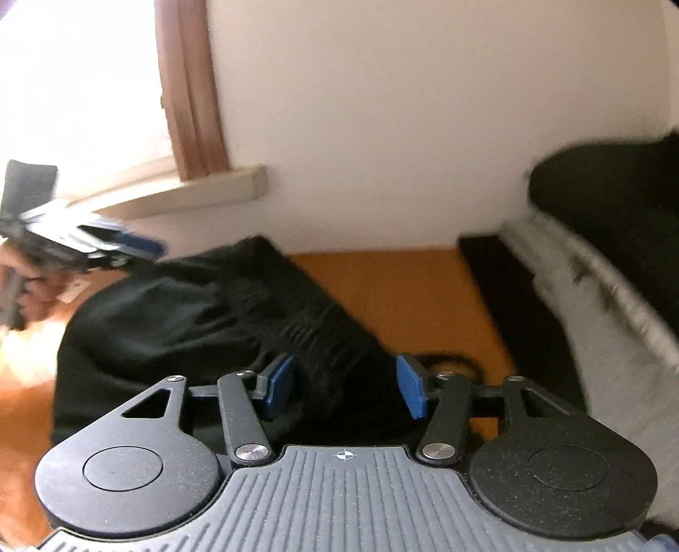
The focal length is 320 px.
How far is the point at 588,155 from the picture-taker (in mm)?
234

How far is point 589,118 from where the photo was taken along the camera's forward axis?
0.30 meters

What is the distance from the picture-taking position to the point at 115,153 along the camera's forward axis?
395mm

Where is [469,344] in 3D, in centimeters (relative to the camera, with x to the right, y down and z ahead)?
(10.0, 4.8, 24.3)

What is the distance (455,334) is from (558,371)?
0.10m

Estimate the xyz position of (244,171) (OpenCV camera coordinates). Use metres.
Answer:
(-0.116, -0.129, 0.326)

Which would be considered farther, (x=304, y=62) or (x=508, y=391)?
(x=304, y=62)

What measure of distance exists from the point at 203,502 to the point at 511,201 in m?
0.43

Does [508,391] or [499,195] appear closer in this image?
[508,391]

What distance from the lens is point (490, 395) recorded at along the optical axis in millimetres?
80

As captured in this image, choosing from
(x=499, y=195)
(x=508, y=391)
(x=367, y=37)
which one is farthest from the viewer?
(x=499, y=195)

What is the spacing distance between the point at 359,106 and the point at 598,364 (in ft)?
1.11

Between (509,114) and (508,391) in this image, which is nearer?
(508,391)

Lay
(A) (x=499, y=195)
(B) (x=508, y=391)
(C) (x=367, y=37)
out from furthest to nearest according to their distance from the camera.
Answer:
(A) (x=499, y=195)
(C) (x=367, y=37)
(B) (x=508, y=391)

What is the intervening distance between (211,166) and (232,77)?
110 mm

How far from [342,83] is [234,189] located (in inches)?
6.76

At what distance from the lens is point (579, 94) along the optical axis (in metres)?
0.28

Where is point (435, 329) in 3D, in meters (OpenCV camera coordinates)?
(0.075, 0.037, 0.263)

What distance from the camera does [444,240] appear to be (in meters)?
0.40

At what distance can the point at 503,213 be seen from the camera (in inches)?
14.82

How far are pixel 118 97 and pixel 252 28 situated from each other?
30.3 centimetres

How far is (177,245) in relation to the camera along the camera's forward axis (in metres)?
0.40

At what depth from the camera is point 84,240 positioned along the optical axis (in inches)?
7.53
